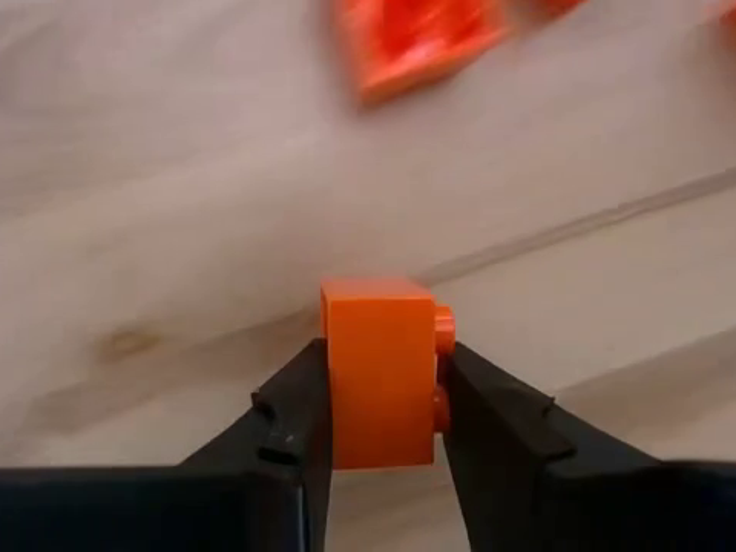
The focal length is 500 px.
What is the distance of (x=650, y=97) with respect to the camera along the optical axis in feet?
0.470

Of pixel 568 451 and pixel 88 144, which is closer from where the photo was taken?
pixel 568 451

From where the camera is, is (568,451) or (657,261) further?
(657,261)

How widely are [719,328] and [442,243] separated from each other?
90 millimetres

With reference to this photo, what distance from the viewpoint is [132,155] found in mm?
124

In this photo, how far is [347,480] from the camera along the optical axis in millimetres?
142

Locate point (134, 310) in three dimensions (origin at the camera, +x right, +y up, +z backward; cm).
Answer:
(-6.2, -0.9, -12.8)

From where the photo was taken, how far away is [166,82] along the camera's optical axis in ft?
0.405

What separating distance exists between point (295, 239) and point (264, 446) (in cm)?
7.8

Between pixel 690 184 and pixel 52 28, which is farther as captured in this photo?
pixel 690 184

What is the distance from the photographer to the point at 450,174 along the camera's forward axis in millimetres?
137

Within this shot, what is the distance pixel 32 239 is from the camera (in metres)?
0.123

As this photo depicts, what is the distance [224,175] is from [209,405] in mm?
63

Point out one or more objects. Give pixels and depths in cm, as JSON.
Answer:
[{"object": "studs", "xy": [445, 321], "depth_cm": 9.8}]

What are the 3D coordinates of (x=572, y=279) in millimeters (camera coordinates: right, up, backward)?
(58, -1, -146)

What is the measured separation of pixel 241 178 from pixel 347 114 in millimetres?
33

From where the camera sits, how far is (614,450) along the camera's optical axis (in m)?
0.063

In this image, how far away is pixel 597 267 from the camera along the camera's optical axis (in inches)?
5.76
